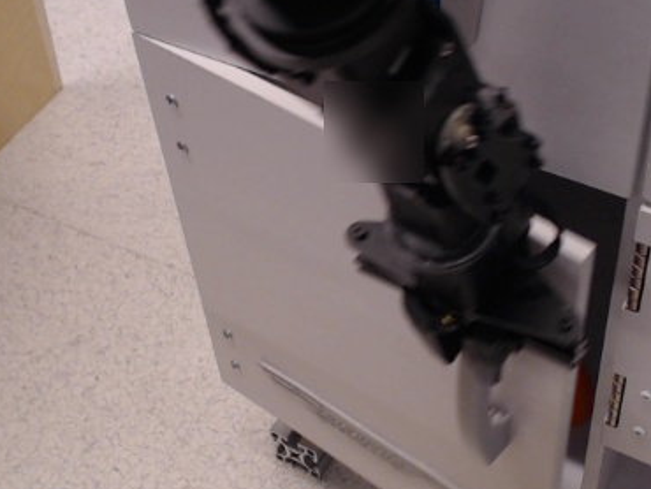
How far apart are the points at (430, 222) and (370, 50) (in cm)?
11.6
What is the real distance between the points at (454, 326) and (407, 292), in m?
0.039
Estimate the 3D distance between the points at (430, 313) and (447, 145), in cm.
13.4
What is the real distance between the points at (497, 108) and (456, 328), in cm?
13.7
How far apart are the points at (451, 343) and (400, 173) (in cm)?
16.8
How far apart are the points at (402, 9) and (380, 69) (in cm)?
3.3
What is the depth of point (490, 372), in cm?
44.4
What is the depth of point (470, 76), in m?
0.302
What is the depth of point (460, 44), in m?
0.288
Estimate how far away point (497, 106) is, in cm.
35.3
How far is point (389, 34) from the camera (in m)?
0.243
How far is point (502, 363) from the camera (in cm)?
43.0
